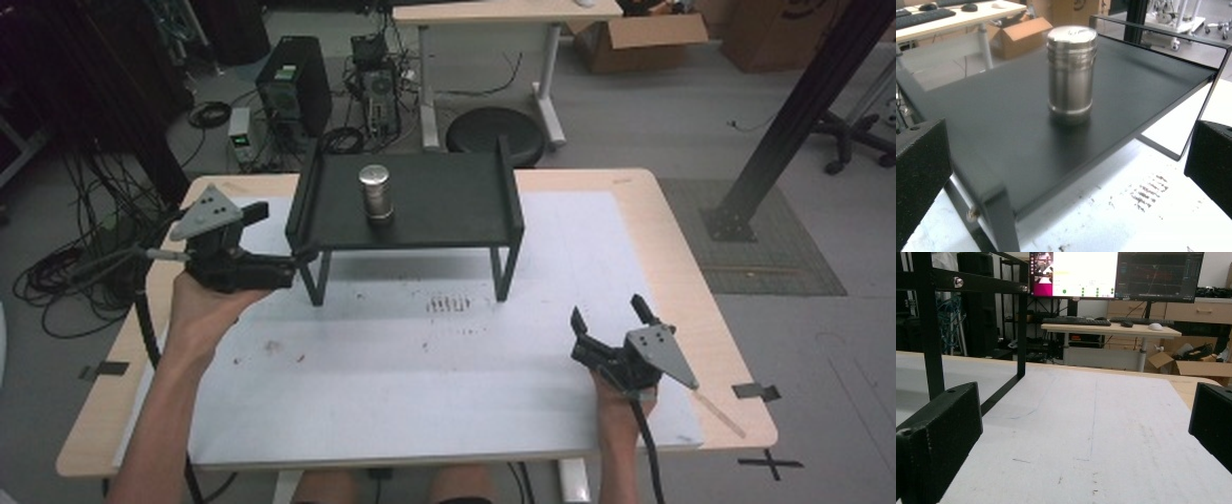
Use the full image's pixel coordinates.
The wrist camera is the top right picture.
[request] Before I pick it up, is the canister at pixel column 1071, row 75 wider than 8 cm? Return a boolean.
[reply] False
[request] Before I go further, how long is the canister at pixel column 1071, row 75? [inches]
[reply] ~3 in
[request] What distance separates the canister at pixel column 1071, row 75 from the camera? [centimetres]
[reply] ~19 cm
